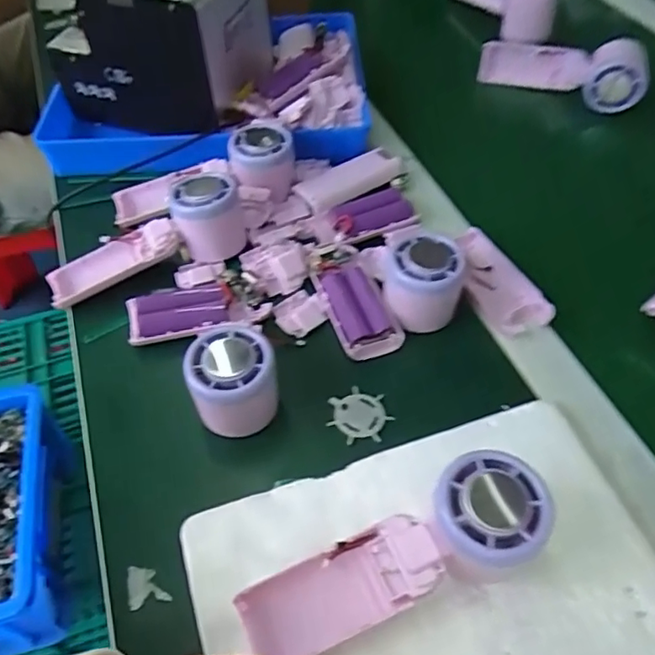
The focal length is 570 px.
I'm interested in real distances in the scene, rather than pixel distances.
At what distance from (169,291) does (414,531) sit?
26.1cm

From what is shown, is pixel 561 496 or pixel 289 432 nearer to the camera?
pixel 561 496

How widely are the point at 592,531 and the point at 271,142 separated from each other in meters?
0.374

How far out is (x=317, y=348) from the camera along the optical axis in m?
0.424

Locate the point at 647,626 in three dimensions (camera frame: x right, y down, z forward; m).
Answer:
(0.165, 0.154, 0.301)

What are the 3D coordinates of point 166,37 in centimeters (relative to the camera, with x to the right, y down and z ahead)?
(-14.0, -25.1, 49.1)

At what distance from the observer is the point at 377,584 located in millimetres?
295

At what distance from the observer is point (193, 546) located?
0.329 m

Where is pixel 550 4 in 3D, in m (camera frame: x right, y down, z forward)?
(0.256, -0.372, 0.667)

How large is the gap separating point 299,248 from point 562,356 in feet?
0.705

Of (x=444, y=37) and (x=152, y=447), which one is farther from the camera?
(x=444, y=37)

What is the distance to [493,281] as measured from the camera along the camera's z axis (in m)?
0.459

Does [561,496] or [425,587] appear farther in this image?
[561,496]

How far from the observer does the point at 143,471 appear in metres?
0.402

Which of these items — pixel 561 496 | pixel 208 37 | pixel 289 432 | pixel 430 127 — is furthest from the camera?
pixel 430 127

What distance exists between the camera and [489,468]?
11.63 inches

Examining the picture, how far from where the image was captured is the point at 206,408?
352 mm

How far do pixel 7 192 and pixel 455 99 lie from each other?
66.3 cm

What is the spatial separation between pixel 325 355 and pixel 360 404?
0.047m

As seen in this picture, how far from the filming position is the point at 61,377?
0.805m

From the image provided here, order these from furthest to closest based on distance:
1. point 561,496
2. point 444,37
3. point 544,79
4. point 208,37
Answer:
point 444,37 → point 544,79 → point 208,37 → point 561,496

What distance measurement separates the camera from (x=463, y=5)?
2.408ft

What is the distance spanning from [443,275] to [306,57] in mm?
302
